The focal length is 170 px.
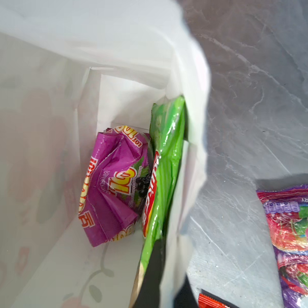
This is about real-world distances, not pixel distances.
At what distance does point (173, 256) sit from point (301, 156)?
250 millimetres

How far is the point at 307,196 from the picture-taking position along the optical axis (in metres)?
0.20

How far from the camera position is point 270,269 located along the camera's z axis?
233 mm

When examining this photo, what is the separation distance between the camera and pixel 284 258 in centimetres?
21.1

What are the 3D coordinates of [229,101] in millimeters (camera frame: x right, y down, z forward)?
(128, -84, 282)

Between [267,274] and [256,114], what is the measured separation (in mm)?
217

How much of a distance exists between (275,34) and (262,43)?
2.0cm

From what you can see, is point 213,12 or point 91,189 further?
point 213,12

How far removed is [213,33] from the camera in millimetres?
309

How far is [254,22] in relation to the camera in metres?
0.28

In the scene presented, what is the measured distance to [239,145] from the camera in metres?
0.27

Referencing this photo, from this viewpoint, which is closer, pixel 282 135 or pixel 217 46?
pixel 282 135

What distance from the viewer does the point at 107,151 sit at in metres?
0.21

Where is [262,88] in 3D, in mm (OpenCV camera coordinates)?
(172, -97, 259)

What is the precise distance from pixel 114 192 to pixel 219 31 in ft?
1.04

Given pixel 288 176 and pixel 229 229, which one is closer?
pixel 288 176

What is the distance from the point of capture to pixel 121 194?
0.21m

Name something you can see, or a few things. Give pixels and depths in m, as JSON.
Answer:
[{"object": "purple packet", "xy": [114, 183], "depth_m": 0.211}]
